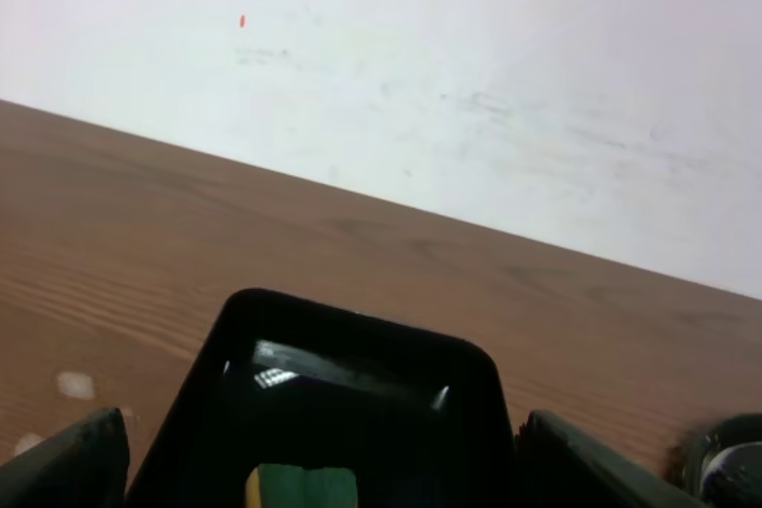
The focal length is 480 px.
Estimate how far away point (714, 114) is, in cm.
51.6
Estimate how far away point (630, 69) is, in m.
0.505
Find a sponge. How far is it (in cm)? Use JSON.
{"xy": [300, 498], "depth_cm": 23.1}
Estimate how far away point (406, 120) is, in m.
0.567
